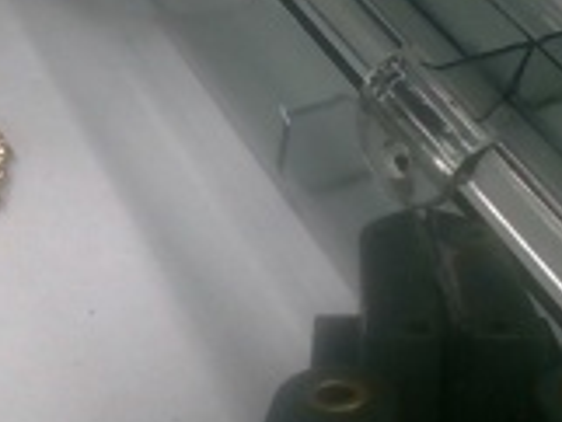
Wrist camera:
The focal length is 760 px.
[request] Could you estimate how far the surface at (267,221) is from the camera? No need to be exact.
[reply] 0.15 m.
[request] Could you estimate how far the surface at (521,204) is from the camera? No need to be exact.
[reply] 0.09 m.
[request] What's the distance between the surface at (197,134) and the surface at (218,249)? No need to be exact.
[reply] 0.03 m.
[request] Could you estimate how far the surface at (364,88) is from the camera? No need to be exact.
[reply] 0.10 m.
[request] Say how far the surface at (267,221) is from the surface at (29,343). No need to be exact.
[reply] 0.05 m.
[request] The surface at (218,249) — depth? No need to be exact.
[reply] 0.14 m.
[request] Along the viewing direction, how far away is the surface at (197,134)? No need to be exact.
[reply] 0.16 m.
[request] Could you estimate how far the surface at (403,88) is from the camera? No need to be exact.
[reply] 0.09 m.
